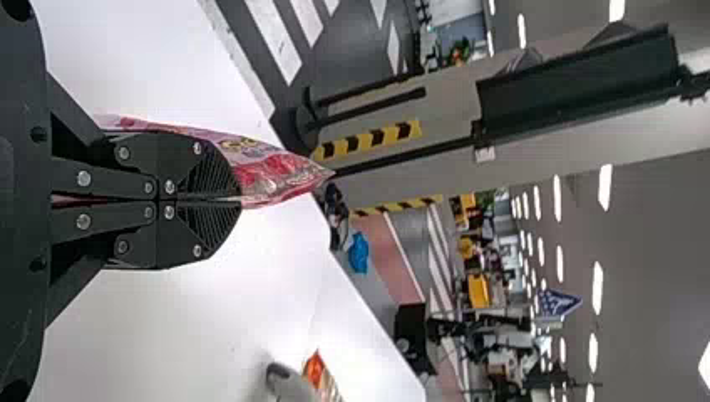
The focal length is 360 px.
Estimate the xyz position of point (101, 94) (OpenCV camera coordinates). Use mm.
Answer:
(-269, -111, 381)

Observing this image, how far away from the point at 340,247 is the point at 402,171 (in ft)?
2.380

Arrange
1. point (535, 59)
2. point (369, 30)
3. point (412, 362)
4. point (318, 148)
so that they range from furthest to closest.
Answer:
point (369, 30)
point (412, 362)
point (318, 148)
point (535, 59)

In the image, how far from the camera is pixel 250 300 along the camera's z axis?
0.539 m

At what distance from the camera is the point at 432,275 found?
6.301 metres

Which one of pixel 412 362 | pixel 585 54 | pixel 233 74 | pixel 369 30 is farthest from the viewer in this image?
pixel 369 30

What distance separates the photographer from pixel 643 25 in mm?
2315

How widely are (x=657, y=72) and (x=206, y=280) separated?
176.6cm

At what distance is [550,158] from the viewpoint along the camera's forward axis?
8.076 feet

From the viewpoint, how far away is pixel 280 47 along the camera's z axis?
99.81 inches

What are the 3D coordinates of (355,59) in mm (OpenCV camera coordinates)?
(7, -1700, 4402)

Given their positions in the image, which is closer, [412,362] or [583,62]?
[583,62]

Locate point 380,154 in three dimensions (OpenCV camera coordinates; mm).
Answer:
(188, -324, 2660)

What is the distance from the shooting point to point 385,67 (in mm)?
6207

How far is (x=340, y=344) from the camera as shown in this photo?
35.24 inches

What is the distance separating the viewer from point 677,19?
2232 millimetres

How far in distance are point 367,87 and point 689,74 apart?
6.089 ft

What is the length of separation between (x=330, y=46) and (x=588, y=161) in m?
2.488

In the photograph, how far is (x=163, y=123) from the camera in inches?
17.69

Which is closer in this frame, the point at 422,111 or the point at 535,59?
the point at 535,59

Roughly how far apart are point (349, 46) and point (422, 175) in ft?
7.571

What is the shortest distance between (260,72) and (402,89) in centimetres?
132.3
